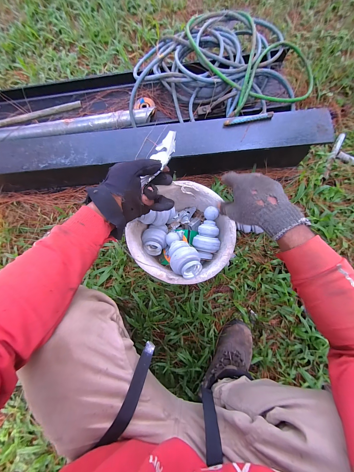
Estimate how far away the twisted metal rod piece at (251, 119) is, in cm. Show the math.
Opposite edges: (223, 123), (273, 114)
Real size ≈ 13.4 cm
Size in pixels = √((273 - 223)² + (123 - 114)²) = 51 px
Focal length ≈ 190 px
Distance = focal length × real size / size in pixels = 190 × 13.4 / 51 = 49.9 cm
